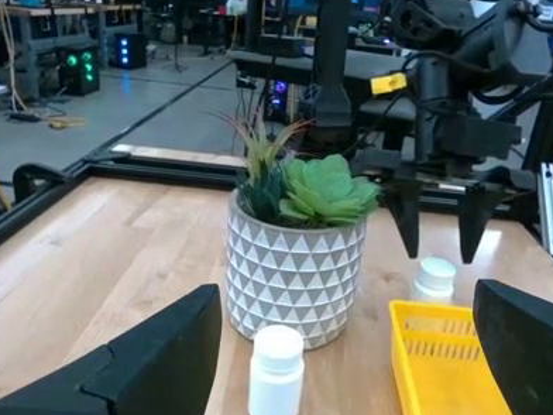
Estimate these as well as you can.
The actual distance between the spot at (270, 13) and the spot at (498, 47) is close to one hundred six centimetres.
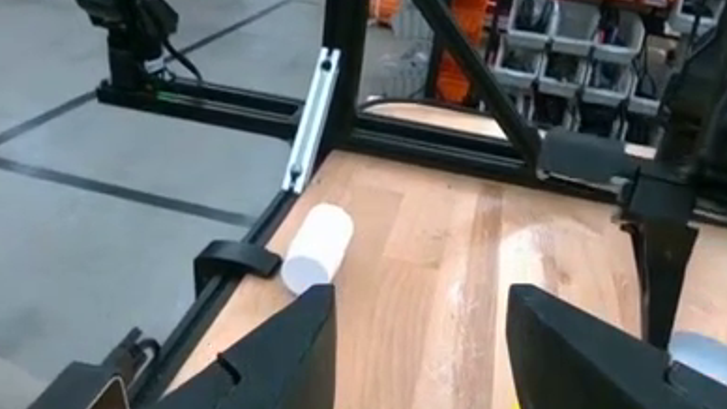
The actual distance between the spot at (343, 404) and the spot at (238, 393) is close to thirty centimetres.
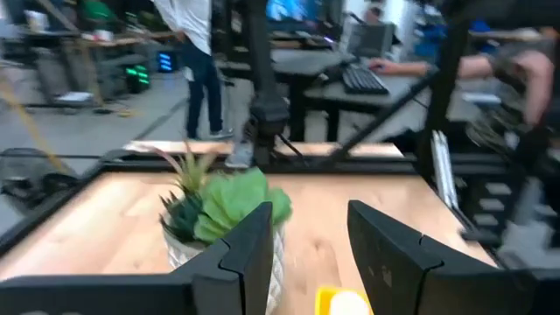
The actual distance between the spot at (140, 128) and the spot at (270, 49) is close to two hundred ninety-two centimetres.
